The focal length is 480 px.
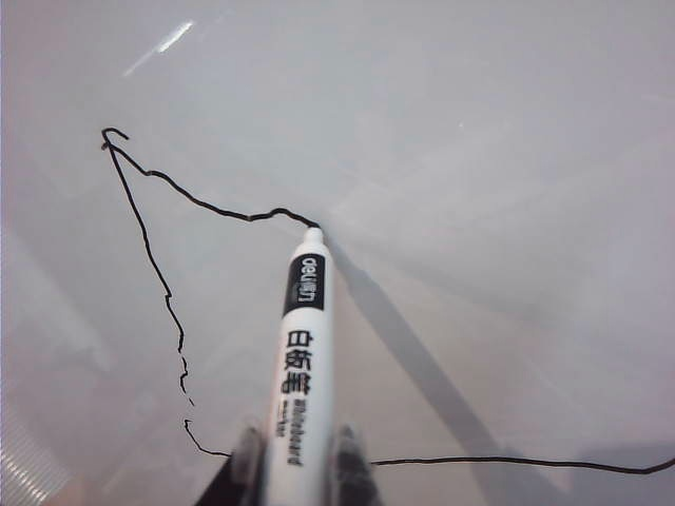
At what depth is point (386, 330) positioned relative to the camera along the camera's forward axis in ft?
0.683

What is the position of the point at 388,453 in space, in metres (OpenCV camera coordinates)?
(0.024, 0.106, 0.252)

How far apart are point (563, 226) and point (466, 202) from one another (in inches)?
1.25

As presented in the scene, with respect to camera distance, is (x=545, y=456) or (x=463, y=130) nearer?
(x=463, y=130)

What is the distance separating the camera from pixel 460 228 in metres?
0.170

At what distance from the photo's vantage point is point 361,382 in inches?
9.13

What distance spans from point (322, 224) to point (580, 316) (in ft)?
0.331

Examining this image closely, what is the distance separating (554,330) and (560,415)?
0.043m

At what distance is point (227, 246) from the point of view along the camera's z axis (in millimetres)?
221

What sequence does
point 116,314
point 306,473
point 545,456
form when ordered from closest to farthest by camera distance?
point 306,473
point 545,456
point 116,314

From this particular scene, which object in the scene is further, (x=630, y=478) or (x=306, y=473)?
(x=630, y=478)

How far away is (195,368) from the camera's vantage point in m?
0.286

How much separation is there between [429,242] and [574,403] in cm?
8.7

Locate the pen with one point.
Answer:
(300,348)

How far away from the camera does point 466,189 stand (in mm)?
162

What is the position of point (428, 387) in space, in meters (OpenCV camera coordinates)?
(0.038, 0.061, 0.216)

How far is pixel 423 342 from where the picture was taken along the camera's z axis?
20.4cm

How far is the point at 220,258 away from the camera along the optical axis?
22.7 cm
